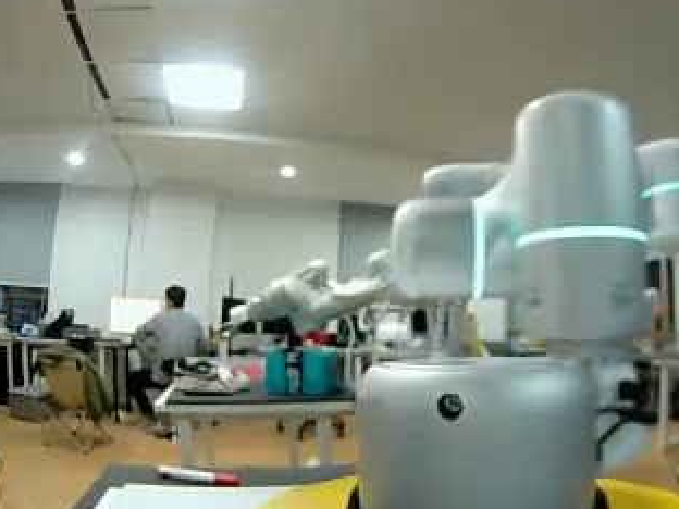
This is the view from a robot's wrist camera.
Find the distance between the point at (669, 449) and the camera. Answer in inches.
100.0 in.
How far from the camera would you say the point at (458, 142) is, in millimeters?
3888 mm.
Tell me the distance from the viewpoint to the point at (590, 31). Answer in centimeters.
207.7 cm.
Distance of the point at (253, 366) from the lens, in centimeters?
178.5 cm.
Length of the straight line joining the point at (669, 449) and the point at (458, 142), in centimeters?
311.8 cm.
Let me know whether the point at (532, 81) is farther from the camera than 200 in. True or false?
False.
